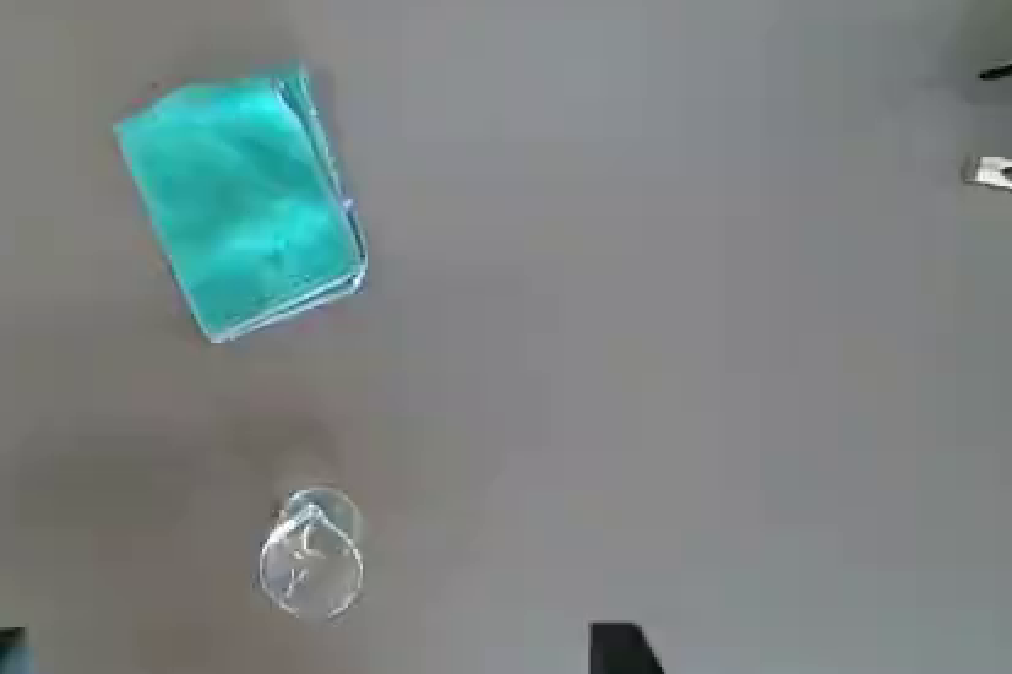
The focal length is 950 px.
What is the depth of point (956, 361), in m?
0.595
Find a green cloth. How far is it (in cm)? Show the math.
Position in the image: (234, 170)
Edge pixels: (204, 85), (289, 315)
Span in pixels = √((289 − 204)² + (315 − 85)²) = 245 px
True span ≈ 14.7 cm
Depth = focal length × true span ÷ span in pixels = 950 × 14.7 ÷ 245 = 57.0 cm
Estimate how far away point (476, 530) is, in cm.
61.4
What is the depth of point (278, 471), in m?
0.611
